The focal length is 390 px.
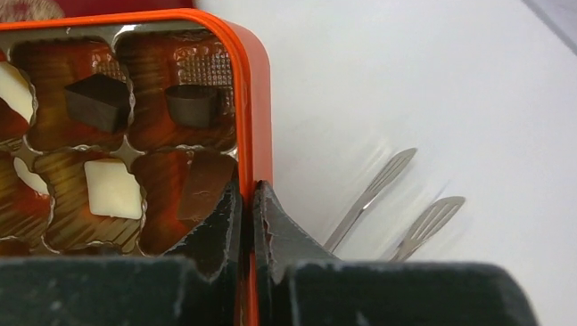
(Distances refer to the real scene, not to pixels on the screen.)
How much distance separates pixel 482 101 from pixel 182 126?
354mm

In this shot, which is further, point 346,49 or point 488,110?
point 488,110

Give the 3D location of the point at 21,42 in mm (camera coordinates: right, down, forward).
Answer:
(-105, -47, 139)

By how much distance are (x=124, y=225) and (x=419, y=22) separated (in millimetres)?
372

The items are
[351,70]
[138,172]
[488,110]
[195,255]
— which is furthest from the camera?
[488,110]

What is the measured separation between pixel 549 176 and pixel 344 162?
224mm

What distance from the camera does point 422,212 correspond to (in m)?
0.38

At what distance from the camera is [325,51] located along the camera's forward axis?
15.05 inches

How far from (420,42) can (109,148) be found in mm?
351

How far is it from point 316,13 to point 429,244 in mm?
248

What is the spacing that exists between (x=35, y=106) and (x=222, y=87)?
3.35 inches

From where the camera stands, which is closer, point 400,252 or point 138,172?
point 138,172

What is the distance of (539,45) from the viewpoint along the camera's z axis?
18.01 inches

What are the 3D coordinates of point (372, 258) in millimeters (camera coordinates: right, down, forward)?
(73, 84, 352)

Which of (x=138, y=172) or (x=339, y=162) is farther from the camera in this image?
(x=339, y=162)

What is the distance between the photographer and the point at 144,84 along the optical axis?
0.17 m

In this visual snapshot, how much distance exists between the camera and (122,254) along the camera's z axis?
17.3 cm

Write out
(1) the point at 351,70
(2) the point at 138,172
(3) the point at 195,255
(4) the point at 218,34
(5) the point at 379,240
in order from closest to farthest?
(3) the point at 195,255 → (4) the point at 218,34 → (2) the point at 138,172 → (5) the point at 379,240 → (1) the point at 351,70

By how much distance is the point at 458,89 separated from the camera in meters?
0.41

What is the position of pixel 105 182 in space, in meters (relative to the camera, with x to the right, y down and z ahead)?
(-0.087, 0.009, 0.177)

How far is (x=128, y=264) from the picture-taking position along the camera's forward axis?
34 millimetres

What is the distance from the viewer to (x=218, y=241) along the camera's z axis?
0.09 meters

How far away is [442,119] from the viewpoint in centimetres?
40.2
